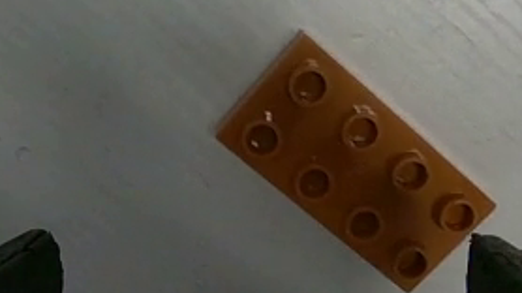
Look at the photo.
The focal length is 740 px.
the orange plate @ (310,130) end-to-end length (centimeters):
6.4
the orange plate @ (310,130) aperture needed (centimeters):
3.2
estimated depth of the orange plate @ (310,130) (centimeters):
17.3
